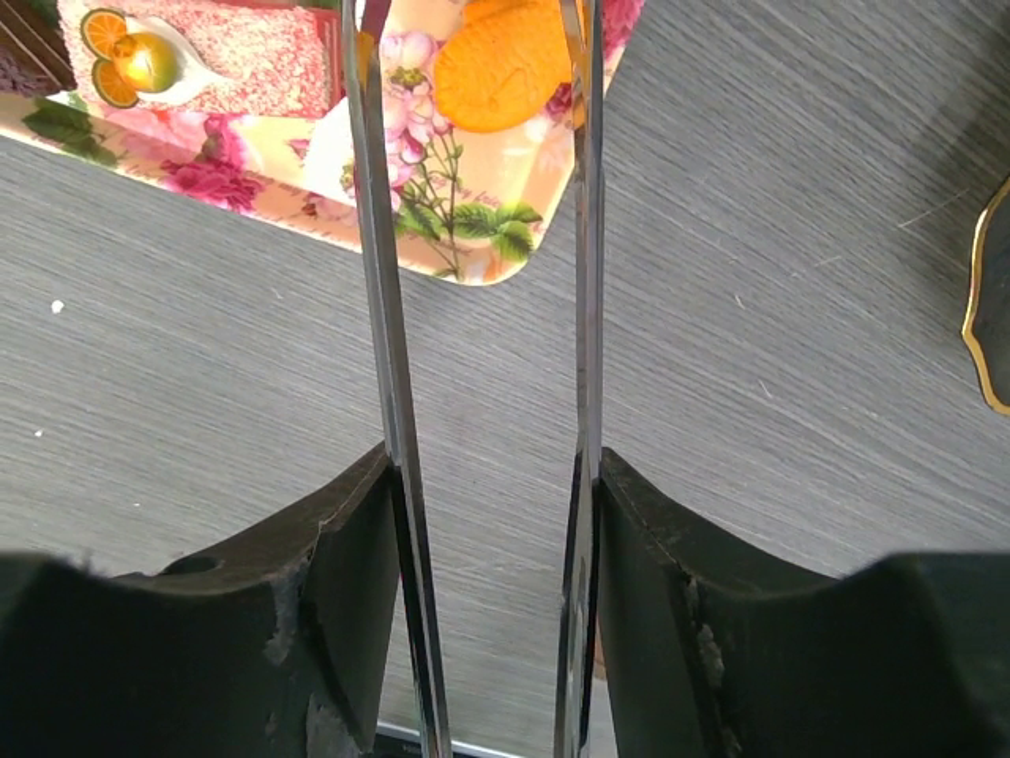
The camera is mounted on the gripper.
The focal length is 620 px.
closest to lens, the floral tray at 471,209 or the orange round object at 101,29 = orange round object
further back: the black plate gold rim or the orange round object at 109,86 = black plate gold rim
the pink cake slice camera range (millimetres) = 162
